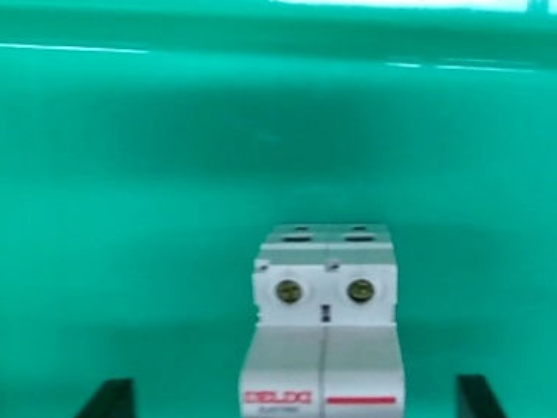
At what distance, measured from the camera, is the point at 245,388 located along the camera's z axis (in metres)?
0.129

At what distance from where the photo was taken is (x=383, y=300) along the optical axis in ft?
0.473

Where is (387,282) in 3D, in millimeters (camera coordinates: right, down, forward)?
(27, 18, 144)

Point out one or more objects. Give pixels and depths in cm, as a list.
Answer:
- breaker (323, 402): 12.7 cm

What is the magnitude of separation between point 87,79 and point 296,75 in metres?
0.064

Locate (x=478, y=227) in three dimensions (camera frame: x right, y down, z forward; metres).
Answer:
(0.063, 0.006, 0.178)

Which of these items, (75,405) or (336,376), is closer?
(336,376)

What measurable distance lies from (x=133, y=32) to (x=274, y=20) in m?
0.044

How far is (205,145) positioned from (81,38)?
48 millimetres

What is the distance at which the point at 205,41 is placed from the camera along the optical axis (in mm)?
167

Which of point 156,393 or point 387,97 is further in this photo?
point 156,393

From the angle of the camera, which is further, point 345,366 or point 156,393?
point 156,393

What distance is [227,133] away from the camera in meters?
0.181

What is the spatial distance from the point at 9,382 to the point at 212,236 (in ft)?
0.305

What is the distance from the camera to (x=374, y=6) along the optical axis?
140 mm

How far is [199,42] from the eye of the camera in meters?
0.169

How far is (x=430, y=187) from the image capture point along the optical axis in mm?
177

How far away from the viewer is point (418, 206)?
17.9cm
